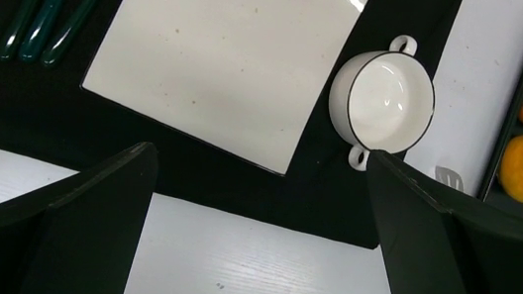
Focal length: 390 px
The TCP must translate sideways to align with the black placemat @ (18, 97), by 21.5 cm to the left.
